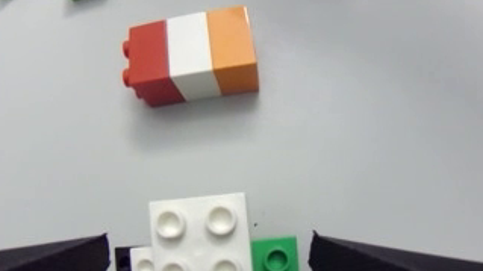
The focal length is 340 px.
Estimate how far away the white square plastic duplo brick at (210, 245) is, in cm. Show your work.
True size ≈ 3.0 cm
Edges: (153, 250), (248, 242)
Size in the image = sqrt((248 - 153)^2 + (250 - 242)^2) = 95 px
Depth = focal length * true size / size in the image = 340 * 3.0 / 95 = 10.7 cm
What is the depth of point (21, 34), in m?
0.211
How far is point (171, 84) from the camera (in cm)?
15.3
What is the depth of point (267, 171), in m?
0.161
